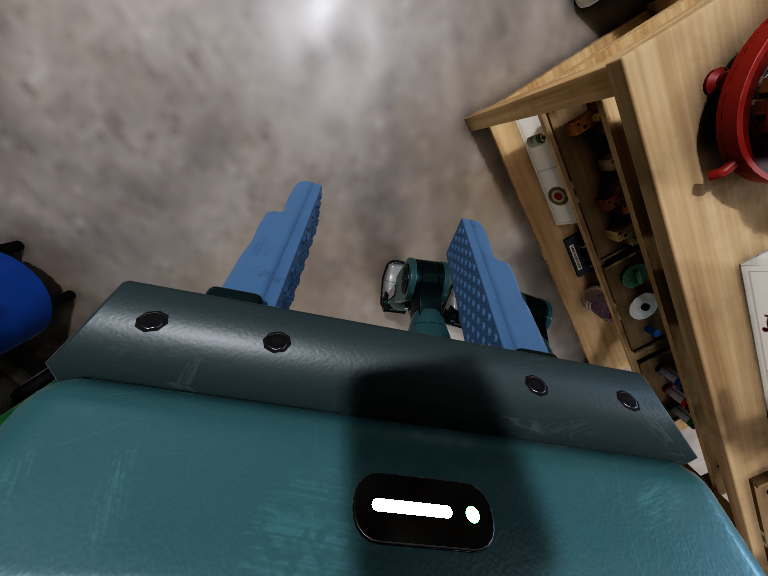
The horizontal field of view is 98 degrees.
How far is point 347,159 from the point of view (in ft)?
3.77

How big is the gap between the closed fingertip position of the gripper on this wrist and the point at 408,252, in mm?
1140

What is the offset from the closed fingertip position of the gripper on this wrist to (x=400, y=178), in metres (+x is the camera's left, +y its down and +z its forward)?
(-0.056, -0.355, 1.033)

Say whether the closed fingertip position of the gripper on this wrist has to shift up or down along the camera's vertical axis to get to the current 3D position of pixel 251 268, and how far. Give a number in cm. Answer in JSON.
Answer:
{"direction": "down", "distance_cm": 2.4}

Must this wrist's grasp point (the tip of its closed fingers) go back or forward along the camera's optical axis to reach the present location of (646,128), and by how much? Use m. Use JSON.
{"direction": "forward", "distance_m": 0.265}

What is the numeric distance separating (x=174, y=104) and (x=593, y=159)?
1.22 m

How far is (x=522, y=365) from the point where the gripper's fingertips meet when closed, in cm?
9.6

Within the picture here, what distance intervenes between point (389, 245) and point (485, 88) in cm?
60.4

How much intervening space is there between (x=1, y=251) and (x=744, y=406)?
198.4 centimetres

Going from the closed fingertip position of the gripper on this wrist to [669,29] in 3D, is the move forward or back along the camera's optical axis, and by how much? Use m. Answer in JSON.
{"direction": "forward", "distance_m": 0.229}

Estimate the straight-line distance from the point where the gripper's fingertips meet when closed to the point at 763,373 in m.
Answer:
0.77

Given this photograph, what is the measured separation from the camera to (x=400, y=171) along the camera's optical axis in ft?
3.85

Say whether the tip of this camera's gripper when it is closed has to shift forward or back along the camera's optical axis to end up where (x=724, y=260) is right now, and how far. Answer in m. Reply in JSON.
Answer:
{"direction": "forward", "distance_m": 0.337}

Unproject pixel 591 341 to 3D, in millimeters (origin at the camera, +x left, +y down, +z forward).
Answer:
(-867, 224, 1409)

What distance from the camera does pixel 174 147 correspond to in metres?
1.10

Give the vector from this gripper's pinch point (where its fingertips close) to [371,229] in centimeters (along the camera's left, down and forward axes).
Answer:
(4.8, -18.6, 109.0)

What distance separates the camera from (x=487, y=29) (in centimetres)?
104.1

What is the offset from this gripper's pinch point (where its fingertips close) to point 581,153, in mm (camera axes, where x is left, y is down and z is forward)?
(-471, -292, 657)

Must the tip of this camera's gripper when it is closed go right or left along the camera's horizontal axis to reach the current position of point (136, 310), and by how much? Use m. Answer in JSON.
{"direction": "left", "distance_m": 0.044}

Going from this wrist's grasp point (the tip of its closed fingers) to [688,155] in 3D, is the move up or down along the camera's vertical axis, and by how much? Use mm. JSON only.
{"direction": "up", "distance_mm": 139}
